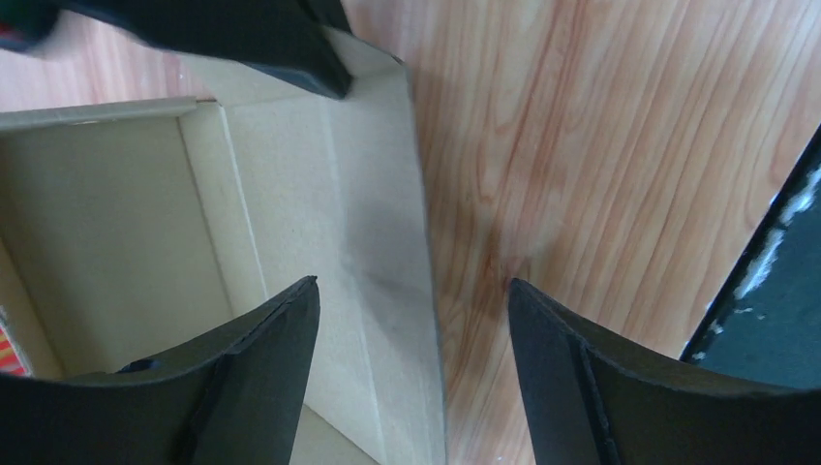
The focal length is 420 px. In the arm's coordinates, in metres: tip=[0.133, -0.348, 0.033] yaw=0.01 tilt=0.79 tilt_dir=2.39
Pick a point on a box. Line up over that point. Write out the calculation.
Box: pixel (180, 202)
Going straight down, the gripper lands at: (446, 264)
Error right in the picture ≈ -0.171 m
Error up in the picture ≈ -0.003 m
Picture right, in the arm's axes = (cos(yaw), sin(yaw)) = (cos(0.01), sin(0.01)) = (1.000, 0.010)
Picture up, in the arm's axes = (-sin(yaw), cos(yaw)) = (-0.010, 1.000)
Move = error right × picture right + error up × picture up = -0.171 × (1.000, 0.010) + (-0.003) × (-0.010, 1.000) = (-0.171, -0.005) m
New position = tip + move = (0.133, -0.348) + (-0.171, -0.005) = (-0.038, -0.353) m
Distance to move = √((-0.171)² + (-0.005)²) = 0.171 m
Lined up to begin with (within 0.02 m)? 0.171 ≥ 0.02, so no
